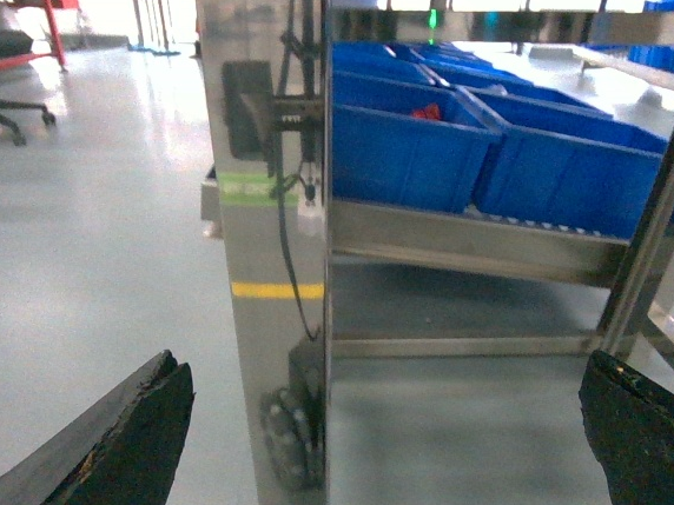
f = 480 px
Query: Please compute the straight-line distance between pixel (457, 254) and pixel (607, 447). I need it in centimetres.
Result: It comes to 80.7 cm.
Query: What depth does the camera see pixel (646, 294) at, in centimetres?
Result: The camera is 80.0 cm from pixel (646, 294).
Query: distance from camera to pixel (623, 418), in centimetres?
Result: It's about 8.5 cm away.
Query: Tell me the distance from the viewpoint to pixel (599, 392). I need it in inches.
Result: About 3.6 in.
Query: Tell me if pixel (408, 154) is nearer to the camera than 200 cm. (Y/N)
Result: Y
